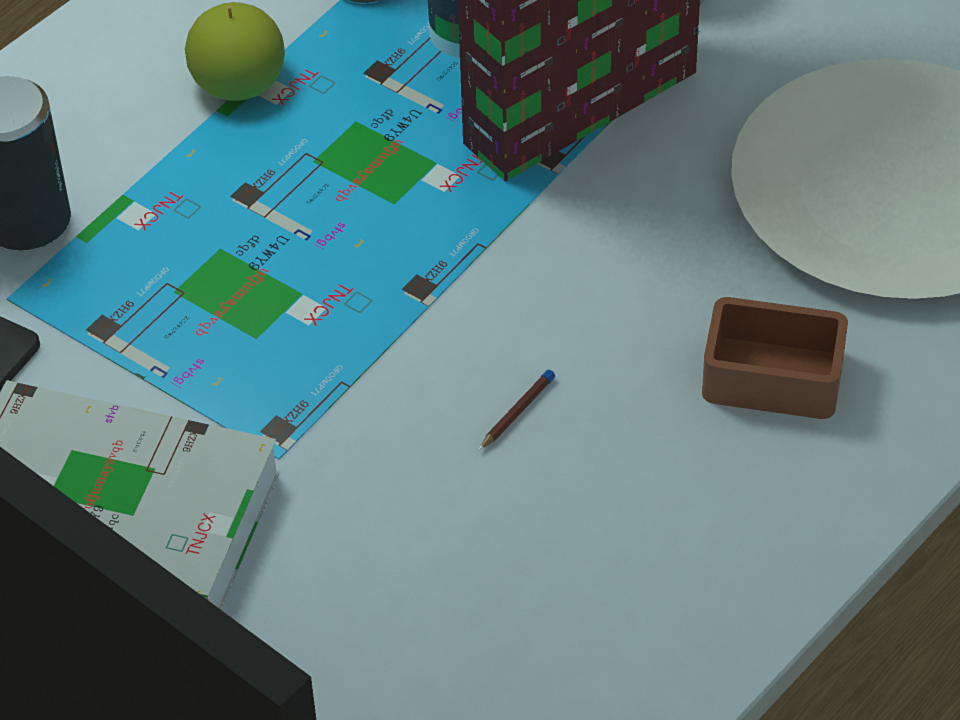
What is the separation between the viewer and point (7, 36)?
3138 millimetres

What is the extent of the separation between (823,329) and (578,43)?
282 millimetres

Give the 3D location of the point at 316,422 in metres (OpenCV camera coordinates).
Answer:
(-0.114, 0.044, 1.874)

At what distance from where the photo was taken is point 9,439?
71.83 inches

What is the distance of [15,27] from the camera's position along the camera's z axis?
123.93 inches

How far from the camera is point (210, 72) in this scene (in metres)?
2.037

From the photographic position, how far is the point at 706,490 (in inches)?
71.98

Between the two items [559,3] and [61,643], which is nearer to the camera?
[61,643]

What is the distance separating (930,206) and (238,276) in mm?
513

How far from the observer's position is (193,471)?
1.803 metres

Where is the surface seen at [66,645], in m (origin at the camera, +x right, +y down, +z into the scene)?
(-0.200, 0.138, 1.303)

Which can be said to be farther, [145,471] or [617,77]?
[617,77]

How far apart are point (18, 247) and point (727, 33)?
1.902 feet

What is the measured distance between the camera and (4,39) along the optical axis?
10.285 ft

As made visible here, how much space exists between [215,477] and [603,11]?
457 mm

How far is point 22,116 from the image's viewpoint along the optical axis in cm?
190.3

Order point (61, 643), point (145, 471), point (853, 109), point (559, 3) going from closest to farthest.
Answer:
point (61, 643)
point (145, 471)
point (559, 3)
point (853, 109)
